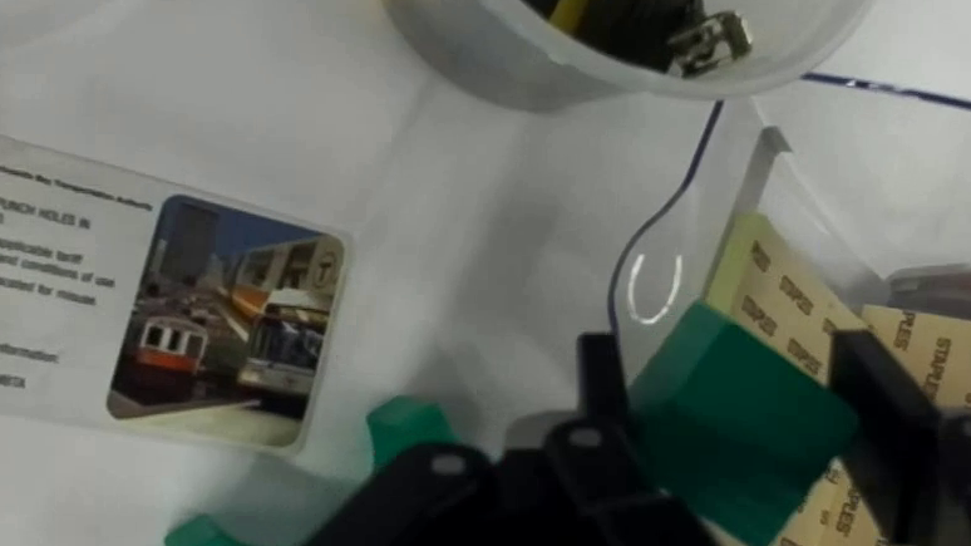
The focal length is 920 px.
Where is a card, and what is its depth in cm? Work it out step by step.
Position in the image: (113, 300)
Edges: (78, 423), (145, 177)
Size in pixels = √((145 − 78)² + (423 − 177)²) = 255 px
Physical size ≈ 5.4 cm
Depth = focal length × physical size / size in pixels = 920 × 5.4 / 255 = 19.5 cm
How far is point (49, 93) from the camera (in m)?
0.20
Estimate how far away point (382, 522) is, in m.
0.11
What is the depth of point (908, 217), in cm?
29.8
